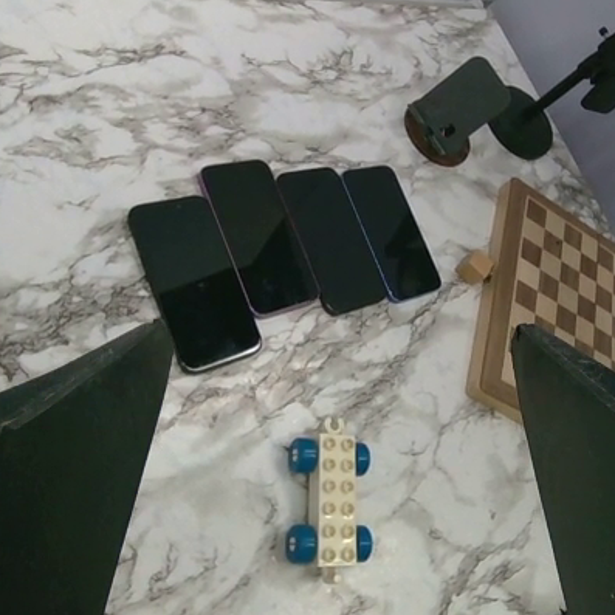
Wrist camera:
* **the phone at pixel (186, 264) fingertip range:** 14.7 inches
